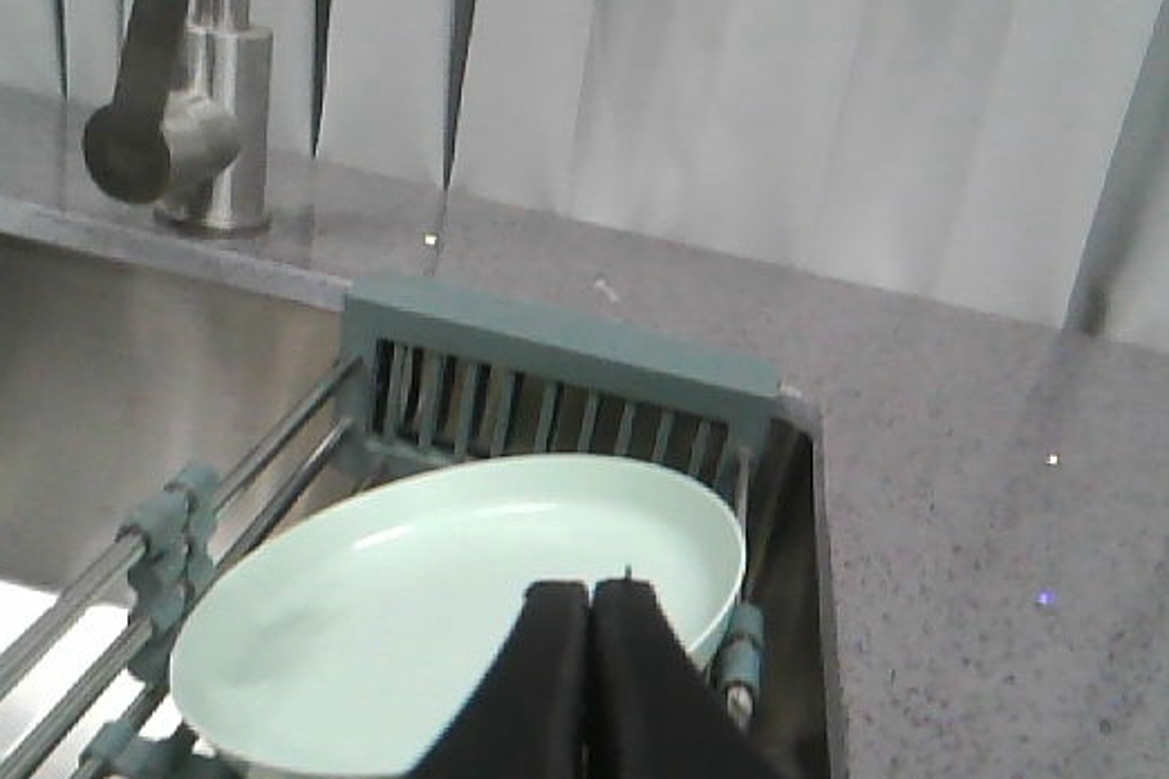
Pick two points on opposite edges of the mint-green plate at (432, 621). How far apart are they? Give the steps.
Actual size ~ 17.9 cm
Endpoints: (191, 722), (720, 501)
Apparent size = sqrt((720 - 191)**2 + (722 - 501)**2) = 573 px
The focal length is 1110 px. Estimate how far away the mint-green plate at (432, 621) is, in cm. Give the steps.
Distance = focal length * actual size / apparent size = 1110 * 17.9 / 573 = 34.7 cm
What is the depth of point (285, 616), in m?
0.386
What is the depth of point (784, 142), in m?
0.608
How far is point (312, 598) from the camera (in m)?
0.396
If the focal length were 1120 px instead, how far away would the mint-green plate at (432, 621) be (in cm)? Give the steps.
Distance = focal length * actual size / apparent size = 1120 * 17.9 / 573 = 35.0 cm
